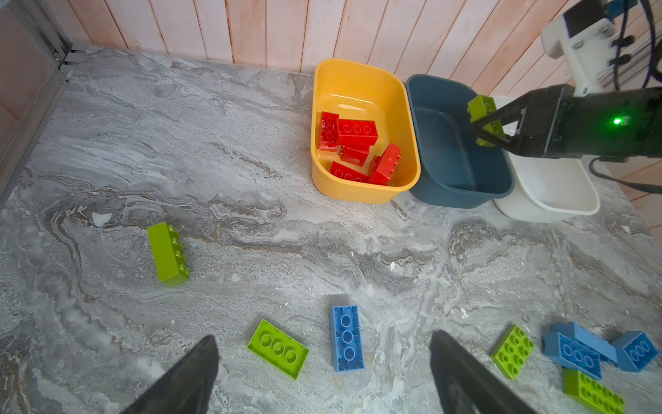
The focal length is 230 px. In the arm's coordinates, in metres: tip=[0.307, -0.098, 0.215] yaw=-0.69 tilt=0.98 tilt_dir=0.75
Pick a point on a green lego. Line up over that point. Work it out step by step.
Green lego: at (277, 347)
Going straight down, the gripper lands at: (291, 344)
Gap right in the image ≈ -0.015 m
Gap up in the image ≈ -0.002 m
Image right, in the arm's axes = (cos(yaw), sin(yaw)) = (cos(-0.69), sin(-0.69)) = (0.771, -0.637)
Image up, in the arm's axes = (-sin(yaw), cos(yaw)) = (0.637, 0.771)
Move = gap right × image right + gap up × image up = -0.015 × (0.771, -0.637) + (-0.002) × (0.637, 0.771) = (-0.013, 0.008) m
Goal = tip + move = (0.307, -0.098) + (-0.013, 0.008) = (0.294, -0.090) m
Length of the move = √((-0.013)² + 0.008²) = 0.015 m
Lined up before the move (within 0.02 m)? 0.015 < 0.02, so yes
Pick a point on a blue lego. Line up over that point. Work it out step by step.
Blue lego: at (345, 337)
Going straight down, the gripper lands at: (291, 344)
Gap right in the image ≈ 0.062 m
Gap up in the image ≈ 0.007 m
Image right, in the arm's axes = (cos(yaw), sin(yaw)) = (cos(-0.69), sin(-0.69)) = (0.771, -0.637)
Image up, in the arm's axes = (-sin(yaw), cos(yaw)) = (0.637, 0.771)
Move = gap right × image right + gap up × image up = 0.062 × (0.771, -0.637) + 0.007 × (0.637, 0.771) = (0.052, -0.034) m
Goal = tip + move = (0.307, -0.098) + (0.052, -0.034) = (0.359, -0.132) m
Length of the move = √(0.052² + (-0.034)²) = 0.062 m
Lined up before the move (within 0.02 m)? 0.062 ≥ 0.02, so no
